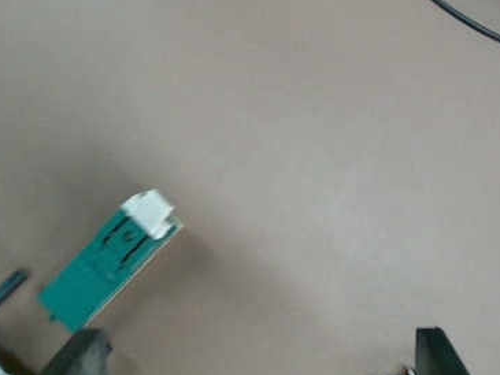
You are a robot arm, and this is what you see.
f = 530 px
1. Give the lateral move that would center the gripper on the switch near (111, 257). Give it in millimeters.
Lining my fingers up with the switch near (111, 257) takes a sideways move of 133 mm left.
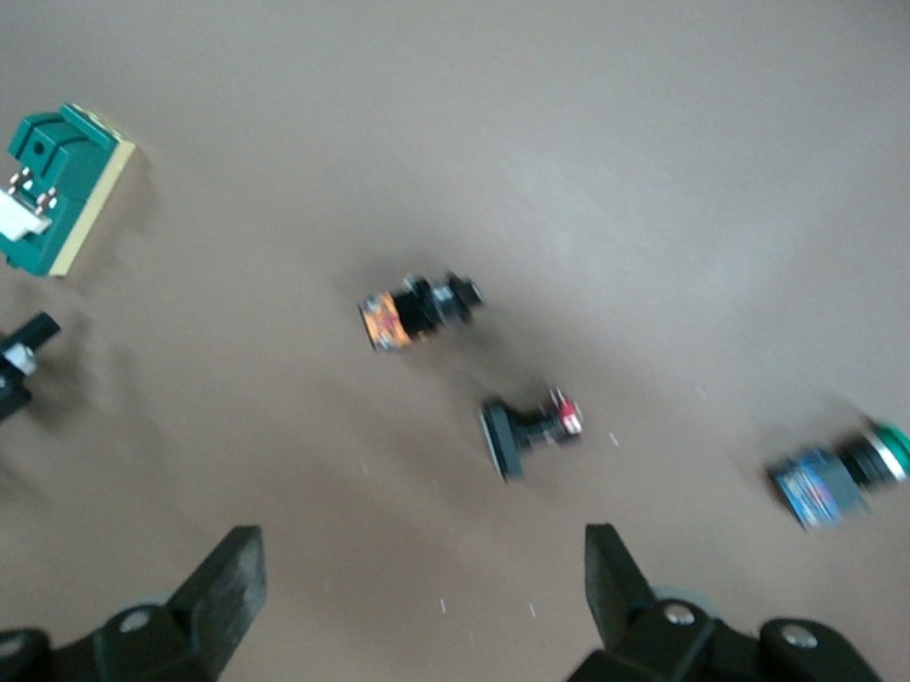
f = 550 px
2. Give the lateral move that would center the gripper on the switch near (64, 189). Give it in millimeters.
Lining my fingers up with the switch near (64, 189) takes a sideways move of 260 mm left.
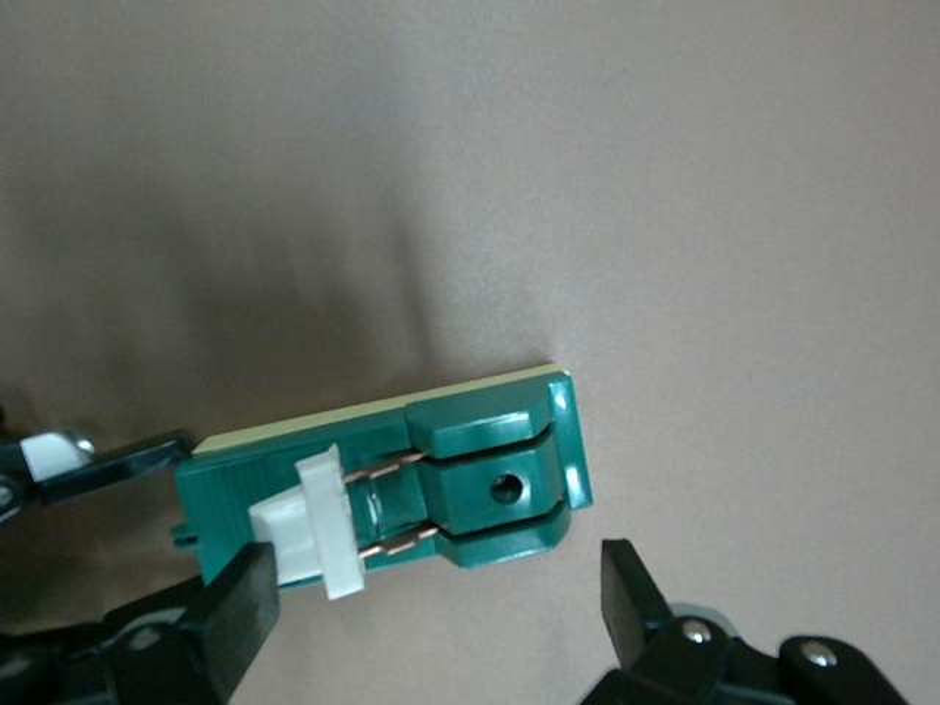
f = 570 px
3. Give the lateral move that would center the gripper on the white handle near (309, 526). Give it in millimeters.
Lining my fingers up with the white handle near (309, 526) takes a sideways move of 32 mm left.
